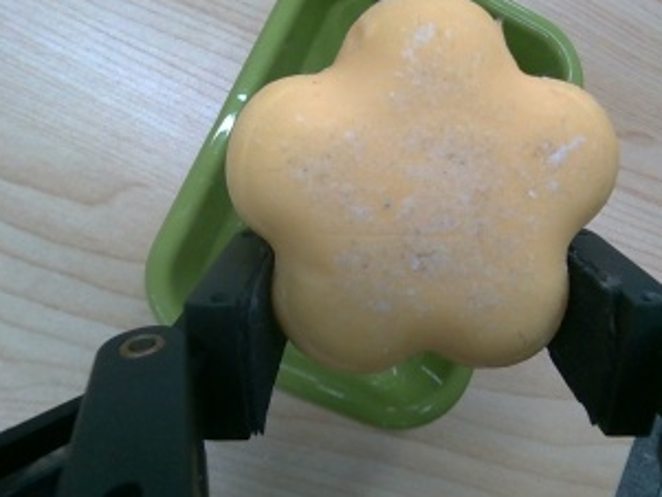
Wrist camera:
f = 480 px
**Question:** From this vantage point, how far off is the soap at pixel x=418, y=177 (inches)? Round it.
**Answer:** about 3 in

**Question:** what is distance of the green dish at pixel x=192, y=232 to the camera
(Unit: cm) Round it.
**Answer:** about 12 cm

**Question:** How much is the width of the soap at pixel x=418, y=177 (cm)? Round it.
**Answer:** about 6 cm

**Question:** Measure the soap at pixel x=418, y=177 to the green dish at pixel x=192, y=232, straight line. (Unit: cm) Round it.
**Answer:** about 7 cm

